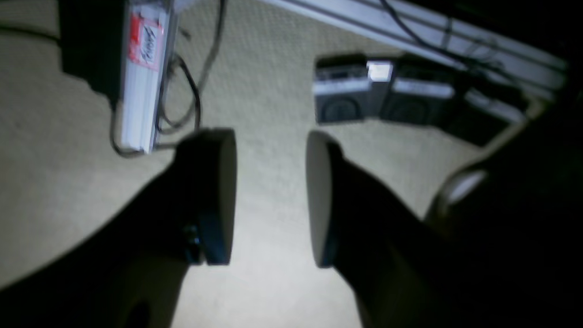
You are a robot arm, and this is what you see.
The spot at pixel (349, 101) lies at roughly 0.590 m from the camera.
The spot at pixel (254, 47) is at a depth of 0.581 m.
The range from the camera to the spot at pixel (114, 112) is 0.697 m.
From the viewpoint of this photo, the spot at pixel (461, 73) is 0.532 m away.
